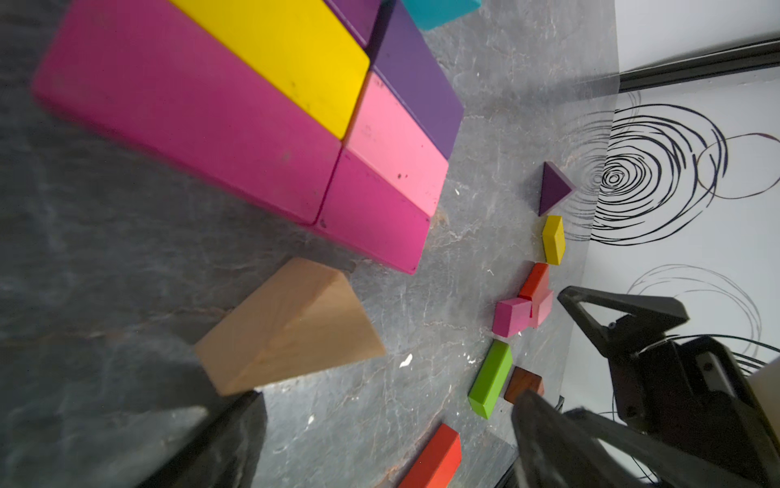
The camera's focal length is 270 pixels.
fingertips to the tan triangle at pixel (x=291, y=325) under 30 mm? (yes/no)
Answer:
no
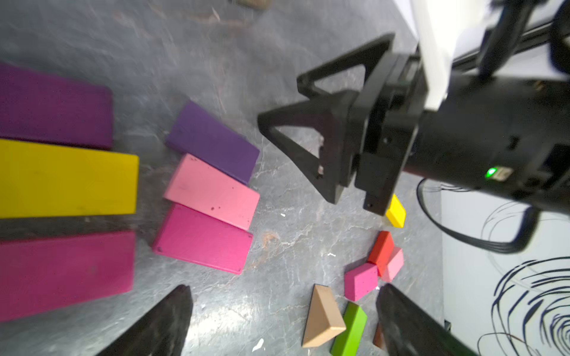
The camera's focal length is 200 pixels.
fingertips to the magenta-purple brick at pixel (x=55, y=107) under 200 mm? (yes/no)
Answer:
yes
